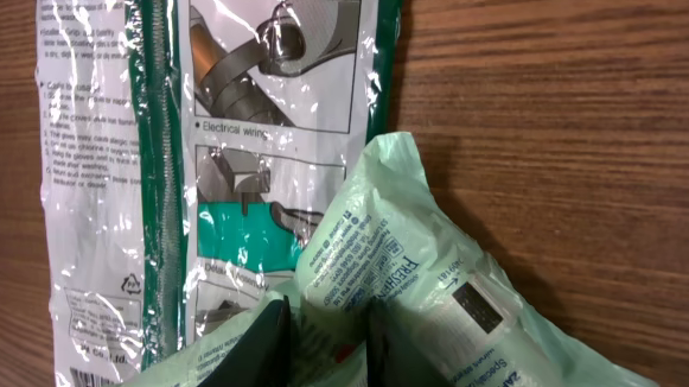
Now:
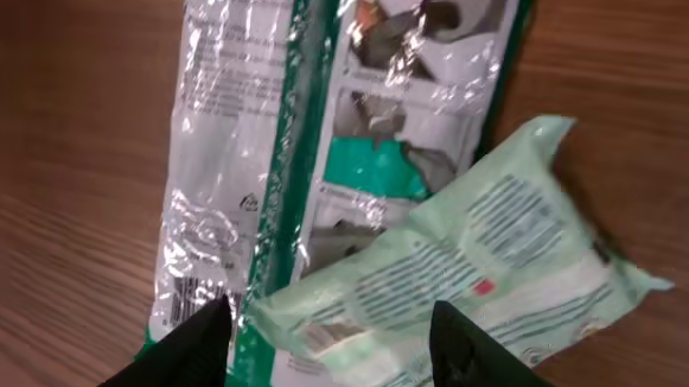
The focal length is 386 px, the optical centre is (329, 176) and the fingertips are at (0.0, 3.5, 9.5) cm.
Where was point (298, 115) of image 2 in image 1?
[160, 181]
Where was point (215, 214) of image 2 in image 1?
[96, 299]
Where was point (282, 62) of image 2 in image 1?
[134, 121]
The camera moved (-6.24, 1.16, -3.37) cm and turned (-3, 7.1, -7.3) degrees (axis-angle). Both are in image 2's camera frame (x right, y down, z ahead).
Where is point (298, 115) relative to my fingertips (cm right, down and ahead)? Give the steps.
Same point in image 1: (160, 181)
Lens distortion: small
Without the rotation = (160, 181) rotated by (3, -7.1, 7.3) degrees = (101, 134)
Shift in x = 101 - 298 = -197 px
Pixels from centre = 101 - 329 = -228 px
Depth = (focal length * move right - pixels from centre * move ahead) / shift = (386 * (-6.24) - (-228) * (-3.37)) / (-197) = (-2408.64 - 768.36) / (-197) = -3177 / (-197) = 16.1 cm
Right of the camera = (x - centre x) * depth / focal length = (298 - 329) * 16.1 / 386 = -1.3 cm
Down from the camera = (y - centre y) * depth / focal length = (115 - 176) * 16.1 / 386 = -2.5 cm
Offset = (right, down, depth) - fingertips = (-1.3, -2.5, 16.1) - (0.0, 3.5, 9.5) = (-1.3, -6.0, 6.6) cm
If I closed now, would that point be between the fingertips? no
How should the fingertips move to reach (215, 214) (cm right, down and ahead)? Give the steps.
Same point in image 1: (96, 299)
Lens distortion: small
Without the rotation = (96, 299) rotated by (3, -7.1, 7.3) degrees = (15, 251)
Shift in x = 15 - 215 = -200 px
Pixels from centre = 15 - 329 = -314 px
Depth = (focal length * move right - pixels from centre * move ahead) / shift = (386 * (-6.24) - (-314) * (-3.37)) / (-200) = (-2408.64 - 1058.18) / (-200) = -3466.82 / (-200) = 17.3 cm
Right of the camera = (x - centre x) * depth / focal length = (215 - 329) * 17.3 / 386 = -5.1 cm
Down from the camera = (y - centre y) * depth / focal length = (214 - 176) * 17.3 / 386 = 1.7 cm
Offset = (right, down, depth) - fingertips = (-5.1, 1.7, 17.3) - (0.0, 3.5, 9.5) = (-5.1, -1.8, 7.8) cm
If I closed now, would that point be between the fingertips? no
